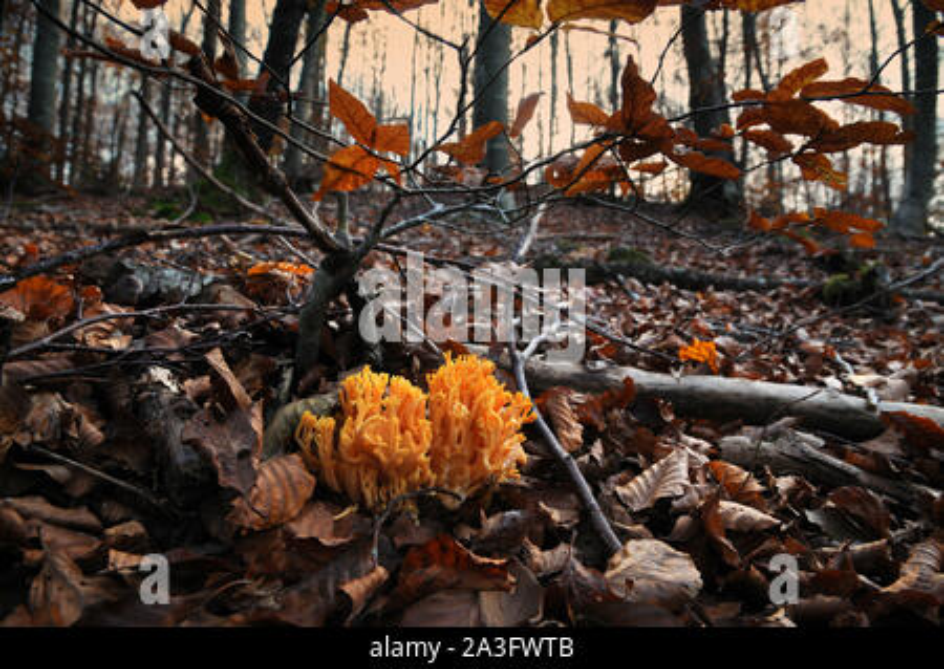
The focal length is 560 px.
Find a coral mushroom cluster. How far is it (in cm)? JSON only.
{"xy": [418, 433], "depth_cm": 38.7}
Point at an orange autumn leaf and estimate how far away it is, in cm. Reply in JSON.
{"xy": [859, 99], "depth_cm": 32.5}
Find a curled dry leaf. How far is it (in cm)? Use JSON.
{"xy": [447, 571], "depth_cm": 34.7}
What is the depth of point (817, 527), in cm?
46.1
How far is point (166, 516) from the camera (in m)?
0.366
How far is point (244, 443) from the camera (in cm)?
37.6
